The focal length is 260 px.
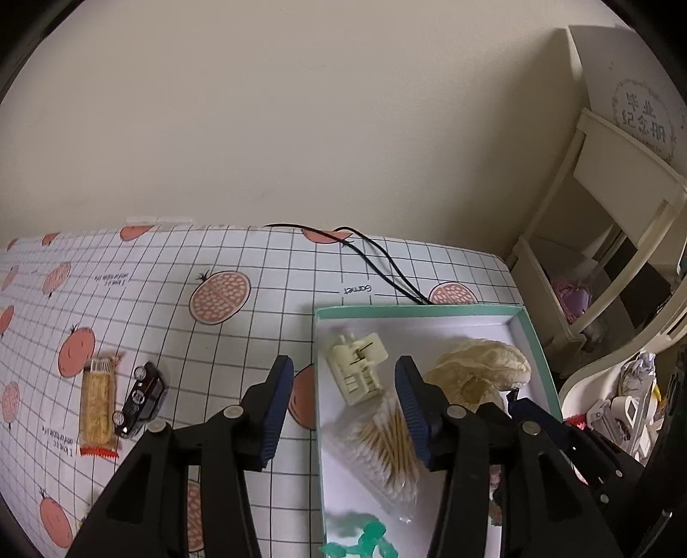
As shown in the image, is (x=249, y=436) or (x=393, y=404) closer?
(x=249, y=436)

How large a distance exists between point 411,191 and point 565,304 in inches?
12.75

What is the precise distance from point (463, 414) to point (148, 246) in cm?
38.1

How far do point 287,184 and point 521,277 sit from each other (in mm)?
425

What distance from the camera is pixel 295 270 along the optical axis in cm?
28.5

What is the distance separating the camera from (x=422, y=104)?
25.8 cm

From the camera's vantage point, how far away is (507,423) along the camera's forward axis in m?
0.076

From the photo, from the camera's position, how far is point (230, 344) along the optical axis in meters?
0.221

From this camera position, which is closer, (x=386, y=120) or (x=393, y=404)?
(x=393, y=404)

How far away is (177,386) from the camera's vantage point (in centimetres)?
18.8

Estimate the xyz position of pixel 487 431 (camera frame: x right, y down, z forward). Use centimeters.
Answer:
(4.4, 4.1, 6.3)

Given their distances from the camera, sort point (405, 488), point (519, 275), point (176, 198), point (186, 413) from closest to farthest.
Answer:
point (405, 488) < point (186, 413) < point (176, 198) < point (519, 275)

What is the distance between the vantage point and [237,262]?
0.283 m

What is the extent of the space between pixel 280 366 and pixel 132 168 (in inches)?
17.44

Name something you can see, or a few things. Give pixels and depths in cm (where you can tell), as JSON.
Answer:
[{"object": "teal-rimmed tray", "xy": [419, 310], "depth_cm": 23.6}, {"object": "toy car", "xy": [140, 399], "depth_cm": 14.8}, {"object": "snack bar", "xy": [98, 406]}]

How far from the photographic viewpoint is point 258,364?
0.703 ft

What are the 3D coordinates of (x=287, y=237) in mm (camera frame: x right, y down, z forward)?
(-67, -71, 315)

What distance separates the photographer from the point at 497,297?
0.990 ft
